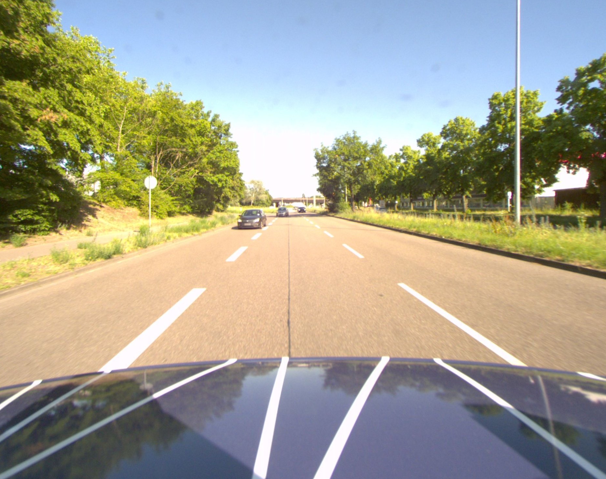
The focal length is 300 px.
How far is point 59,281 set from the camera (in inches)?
255

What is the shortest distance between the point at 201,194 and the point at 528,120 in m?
39.5

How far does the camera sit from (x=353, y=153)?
110ft

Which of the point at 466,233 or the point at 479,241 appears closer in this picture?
the point at 479,241

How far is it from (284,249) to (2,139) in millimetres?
9731

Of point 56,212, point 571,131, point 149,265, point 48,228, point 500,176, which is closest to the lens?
point 149,265

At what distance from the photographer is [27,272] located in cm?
705

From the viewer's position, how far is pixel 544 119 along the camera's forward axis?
32.8 meters

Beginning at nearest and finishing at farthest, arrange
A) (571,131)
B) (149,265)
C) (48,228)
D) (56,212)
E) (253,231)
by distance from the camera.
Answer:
1. (149,265)
2. (48,228)
3. (56,212)
4. (253,231)
5. (571,131)

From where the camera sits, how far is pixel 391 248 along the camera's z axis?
1157 cm

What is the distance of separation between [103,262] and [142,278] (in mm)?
2012

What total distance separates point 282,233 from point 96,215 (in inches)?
464

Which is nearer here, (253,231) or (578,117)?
(253,231)

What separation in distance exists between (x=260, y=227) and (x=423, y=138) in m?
48.4

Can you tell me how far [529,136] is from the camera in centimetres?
3467

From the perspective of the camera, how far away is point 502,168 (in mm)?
39862

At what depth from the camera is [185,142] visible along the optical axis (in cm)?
2850

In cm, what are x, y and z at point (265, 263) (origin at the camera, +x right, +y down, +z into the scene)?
(-115, 68, 883)

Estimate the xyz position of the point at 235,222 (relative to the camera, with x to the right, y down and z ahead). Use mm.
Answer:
(-6750, -1721, 28516)

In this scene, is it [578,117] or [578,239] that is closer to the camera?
[578,239]

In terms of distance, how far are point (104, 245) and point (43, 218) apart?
4020 millimetres

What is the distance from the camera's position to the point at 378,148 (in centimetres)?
3740

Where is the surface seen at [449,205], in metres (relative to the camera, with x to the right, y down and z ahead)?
(32.56, -7.74, 68.23)
